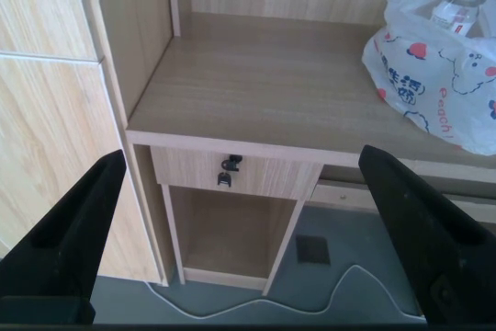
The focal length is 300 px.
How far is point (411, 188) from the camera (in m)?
0.098
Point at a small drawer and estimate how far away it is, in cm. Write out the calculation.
Position in the image: (269, 177)
Edges: (154, 165), (314, 182)
Span in pixels = sqrt((314 - 154)^2 + (182 - 165)^2) = 161 px
Physical span: about 26.3 cm
Depth = focal length * physical span / span in pixels = 300 * 26.3 / 161 = 49.0 cm
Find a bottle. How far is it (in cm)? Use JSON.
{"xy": [455, 15], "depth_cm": 35.9}
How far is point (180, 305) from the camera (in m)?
0.887
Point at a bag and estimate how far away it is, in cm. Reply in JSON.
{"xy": [436, 69], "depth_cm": 39.2}
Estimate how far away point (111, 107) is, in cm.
41.3
